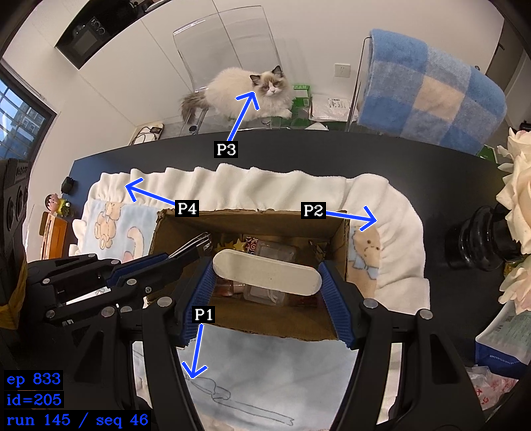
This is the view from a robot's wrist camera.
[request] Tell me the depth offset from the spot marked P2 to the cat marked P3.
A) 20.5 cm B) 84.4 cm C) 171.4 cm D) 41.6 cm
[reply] D
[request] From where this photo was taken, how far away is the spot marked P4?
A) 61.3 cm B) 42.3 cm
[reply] B
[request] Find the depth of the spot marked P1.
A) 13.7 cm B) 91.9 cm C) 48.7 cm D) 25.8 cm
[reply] D
